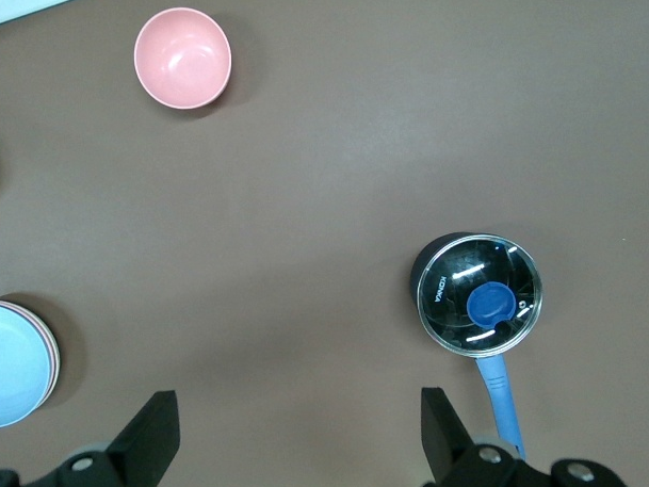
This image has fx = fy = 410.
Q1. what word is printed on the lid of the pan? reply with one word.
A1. yonsi

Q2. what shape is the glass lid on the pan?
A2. the glass lid is round.

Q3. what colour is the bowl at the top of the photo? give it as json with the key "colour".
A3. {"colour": "pink"}

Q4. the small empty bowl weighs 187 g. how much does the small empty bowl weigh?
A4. 187 g

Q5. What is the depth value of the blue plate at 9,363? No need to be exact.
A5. 66 cm

